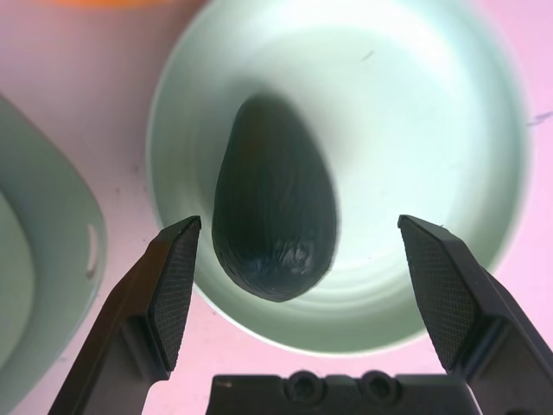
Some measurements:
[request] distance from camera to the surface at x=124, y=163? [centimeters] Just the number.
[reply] 17.3
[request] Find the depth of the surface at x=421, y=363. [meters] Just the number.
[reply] 0.213
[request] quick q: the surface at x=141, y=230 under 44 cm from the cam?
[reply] Yes.
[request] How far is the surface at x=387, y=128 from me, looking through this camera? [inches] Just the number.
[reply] 7.4
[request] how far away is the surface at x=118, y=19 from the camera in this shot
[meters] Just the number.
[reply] 0.166
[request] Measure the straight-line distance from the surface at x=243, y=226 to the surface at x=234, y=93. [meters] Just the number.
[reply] 0.070
